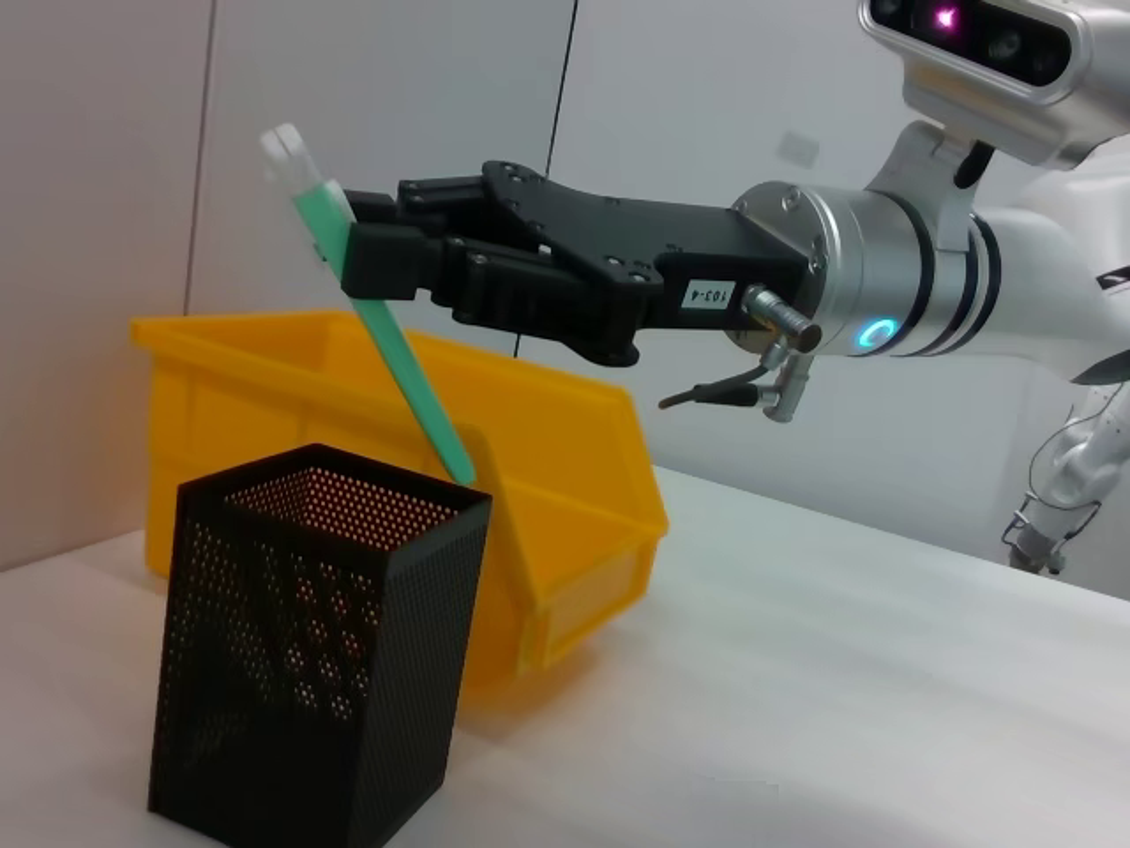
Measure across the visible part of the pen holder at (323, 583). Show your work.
Real span: about 9.4 cm
Edges: (164, 634), (461, 665)
Span in pixels = sqrt((461 - 164)^2 + (665 - 634)^2) = 299 px
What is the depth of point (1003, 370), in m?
0.791
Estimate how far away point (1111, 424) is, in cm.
173.6
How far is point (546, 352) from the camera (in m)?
0.903
